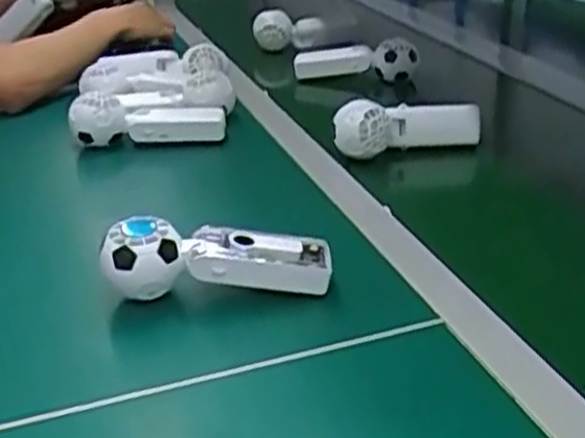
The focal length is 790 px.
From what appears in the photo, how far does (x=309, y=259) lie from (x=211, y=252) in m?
0.08

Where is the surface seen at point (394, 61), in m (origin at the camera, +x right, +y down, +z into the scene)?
(0.147, -0.228, 1.133)

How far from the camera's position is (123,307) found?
63.3 centimetres

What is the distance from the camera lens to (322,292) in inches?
24.19

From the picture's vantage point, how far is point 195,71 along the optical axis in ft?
3.44

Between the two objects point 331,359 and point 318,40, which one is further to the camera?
point 318,40

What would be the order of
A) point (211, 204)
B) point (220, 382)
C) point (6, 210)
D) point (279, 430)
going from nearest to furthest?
point (279, 430)
point (220, 382)
point (6, 210)
point (211, 204)

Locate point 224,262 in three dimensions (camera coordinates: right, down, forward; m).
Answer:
(-0.051, 0.033, 0.598)

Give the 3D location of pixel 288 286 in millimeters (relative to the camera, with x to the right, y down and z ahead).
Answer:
(-3, 52, 607)

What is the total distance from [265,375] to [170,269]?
0.408 feet

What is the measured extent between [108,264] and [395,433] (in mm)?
246

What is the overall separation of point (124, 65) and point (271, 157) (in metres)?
0.27

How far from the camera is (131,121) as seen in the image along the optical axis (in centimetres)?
92.3

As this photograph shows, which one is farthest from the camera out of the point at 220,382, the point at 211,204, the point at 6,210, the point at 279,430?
the point at 211,204

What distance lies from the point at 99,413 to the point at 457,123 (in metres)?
0.56

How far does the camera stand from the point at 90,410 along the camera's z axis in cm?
50.7

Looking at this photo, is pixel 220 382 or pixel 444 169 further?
pixel 444 169

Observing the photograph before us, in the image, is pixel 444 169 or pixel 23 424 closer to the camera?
pixel 23 424

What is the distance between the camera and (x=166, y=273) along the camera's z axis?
599 mm

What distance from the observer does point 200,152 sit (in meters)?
0.93

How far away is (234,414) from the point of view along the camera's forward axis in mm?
492

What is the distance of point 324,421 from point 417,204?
0.49 m

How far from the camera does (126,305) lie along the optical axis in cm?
62.9
